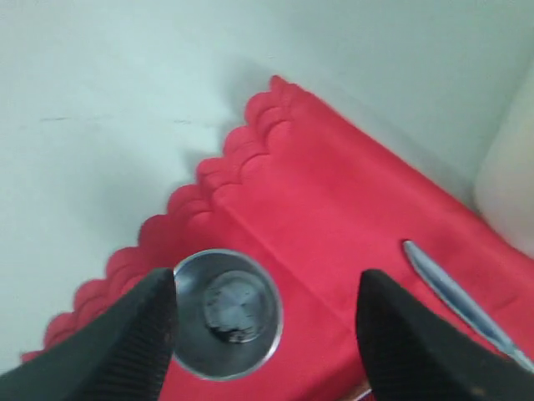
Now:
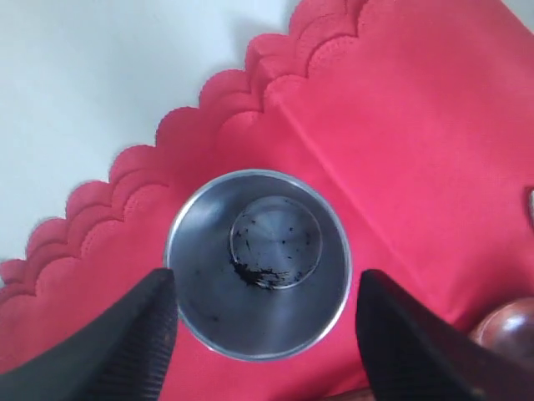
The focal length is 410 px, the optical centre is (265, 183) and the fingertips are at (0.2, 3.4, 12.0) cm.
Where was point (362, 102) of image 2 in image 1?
[281, 196]
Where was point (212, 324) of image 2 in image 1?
[197, 363]
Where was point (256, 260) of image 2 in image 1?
[225, 322]
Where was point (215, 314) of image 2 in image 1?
[199, 358]
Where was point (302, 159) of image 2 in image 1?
[246, 242]
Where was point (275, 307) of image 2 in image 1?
[243, 351]
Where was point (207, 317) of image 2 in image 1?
[193, 360]
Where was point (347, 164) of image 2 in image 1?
[278, 240]
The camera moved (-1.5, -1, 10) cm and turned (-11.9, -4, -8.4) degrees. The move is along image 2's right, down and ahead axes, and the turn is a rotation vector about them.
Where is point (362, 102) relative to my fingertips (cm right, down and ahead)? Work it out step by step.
Same point in image 1: (281, 196)
Lens distortion: small
With the camera's turn undone = (281, 196) rotated by (11.9, 4, 8.4) degrees = (314, 115)
Parallax in x = 314 - 362 = -48 px
Pixels from centre = 314 - 265 = 49 px
Depth = (focal length · move right - pixels from centre · move ahead) / parallax = (410 · (-1.5) - 49 · 10) / (-48) = (-615 - 490) / (-48) = -1105 / (-48) = 23.0 cm
Right of the camera = (x - centre x) · depth / focal length = (362 - 265) · 23.0 / 410 = 5.4 cm
Down from the camera = (y - centre y) · depth / focal length = (102 - 183) · 23.0 / 410 = -4.5 cm
From the fingertips = (right, down, depth) - fingertips = (5.4, -4.5, 23.0) - (0.2, 3.4, 12.0) = (5.2, -7.9, 11.0) cm
Would closing now pinch that exact spot? no
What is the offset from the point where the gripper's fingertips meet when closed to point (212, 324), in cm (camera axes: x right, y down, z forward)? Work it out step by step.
Same point in image 1: (197, 363)
Lens distortion: small
With the camera's turn undone = (197, 363) rotated by (11.9, 4, 8.4) degrees = (212, 259)
Parallax in y = 259 - 324 = -65 px
Pixels from centre = 259 - 183 = 76 px
Depth = (focal length · move down - pixels from centre · move ahead) / parallax = (410 · (-1) - 76 · 10) / (-65) = (-410 - 760) / (-65) = -1170 / (-65) = 18.0 cm
Right of the camera = (x - centre x) · depth / focal length = (212 - 265) · 18.0 / 410 = -2.3 cm
Down from the camera = (y - centre y) · depth / focal length = (324 - 183) · 18.0 / 410 = 6.2 cm
From the fingertips = (right, down, depth) - fingertips = (-2.3, 6.2, 18.0) - (0.2, 3.4, 12.0) = (-2.5, 2.8, 6.0) cm
Would closing now pinch that exact spot? no
